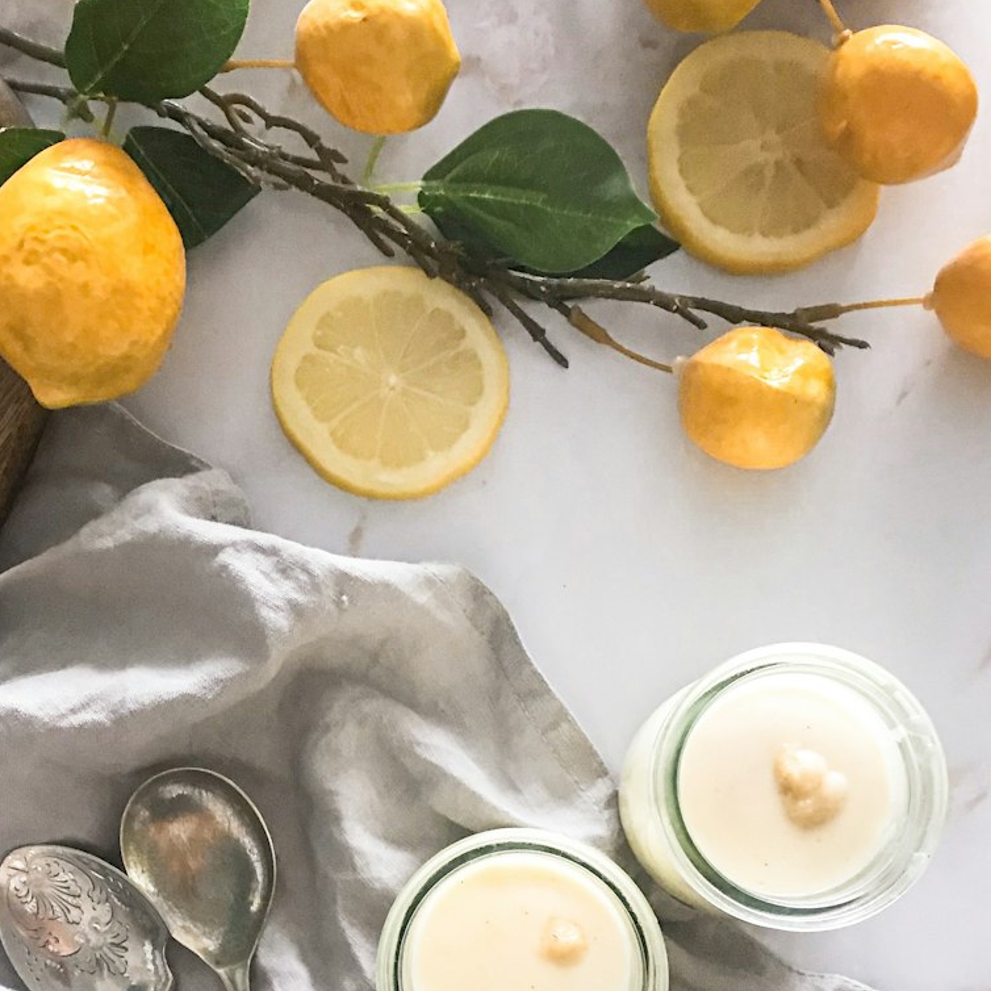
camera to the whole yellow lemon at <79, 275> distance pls 17.3 inches
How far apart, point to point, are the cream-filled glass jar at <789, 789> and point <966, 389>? 4.7 inches
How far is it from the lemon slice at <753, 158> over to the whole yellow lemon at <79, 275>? 6.7 inches
